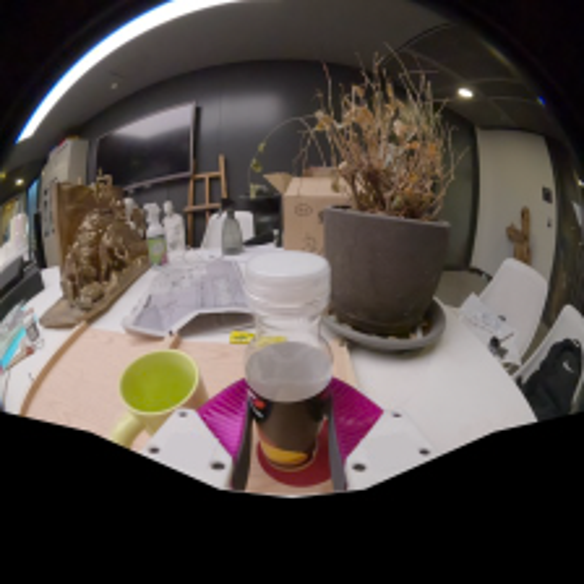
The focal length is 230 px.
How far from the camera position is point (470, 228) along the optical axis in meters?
2.763

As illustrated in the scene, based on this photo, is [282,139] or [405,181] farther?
[282,139]

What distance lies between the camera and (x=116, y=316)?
1.322 ft

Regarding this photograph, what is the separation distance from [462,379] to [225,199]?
822 mm

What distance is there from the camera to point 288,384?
0.348 feet

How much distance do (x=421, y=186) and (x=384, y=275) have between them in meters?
0.169

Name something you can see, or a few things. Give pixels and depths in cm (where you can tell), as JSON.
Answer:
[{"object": "saucer", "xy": [392, 332], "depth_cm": 34.5}, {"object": "counter", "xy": [457, 379], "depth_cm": 25.7}, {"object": "tan board", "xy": [92, 384]}]

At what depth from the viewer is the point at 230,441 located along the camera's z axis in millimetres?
79

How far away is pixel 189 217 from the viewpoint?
7.135 ft

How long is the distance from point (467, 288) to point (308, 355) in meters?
3.397

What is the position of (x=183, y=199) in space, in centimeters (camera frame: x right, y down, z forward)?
(-118.7, -98.9, 212.2)

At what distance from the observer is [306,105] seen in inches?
71.18

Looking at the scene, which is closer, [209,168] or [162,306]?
[162,306]

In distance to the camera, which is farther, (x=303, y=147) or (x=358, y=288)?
(x=303, y=147)

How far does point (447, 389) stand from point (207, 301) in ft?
1.538

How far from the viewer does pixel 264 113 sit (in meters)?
1.815

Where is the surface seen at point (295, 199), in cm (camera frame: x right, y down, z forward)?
(0.7, -26.5, 62.5)

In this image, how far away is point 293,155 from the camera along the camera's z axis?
80.58 inches
